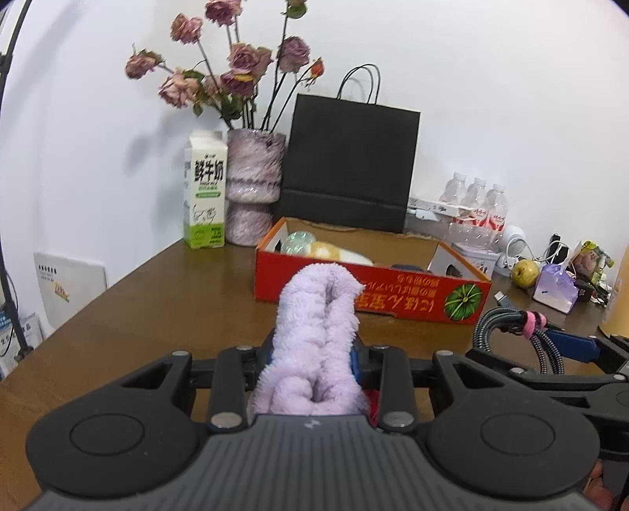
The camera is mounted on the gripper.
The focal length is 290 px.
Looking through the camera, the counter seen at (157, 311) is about 0.323 m away.
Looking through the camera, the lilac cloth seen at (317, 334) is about 0.111 m away.
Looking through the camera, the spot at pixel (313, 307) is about 0.122 m away.
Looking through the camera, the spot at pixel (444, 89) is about 0.580 m away.
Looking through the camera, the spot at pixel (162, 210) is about 0.698 m away.
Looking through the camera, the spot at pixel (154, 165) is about 0.659 m away.
